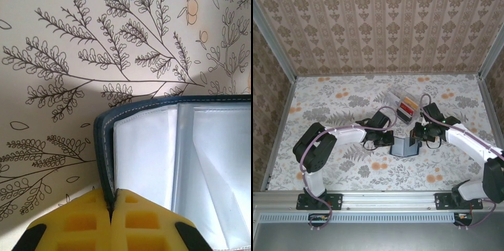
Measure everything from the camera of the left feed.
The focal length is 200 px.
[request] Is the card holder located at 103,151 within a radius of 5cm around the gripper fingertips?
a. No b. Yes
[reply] b. Yes
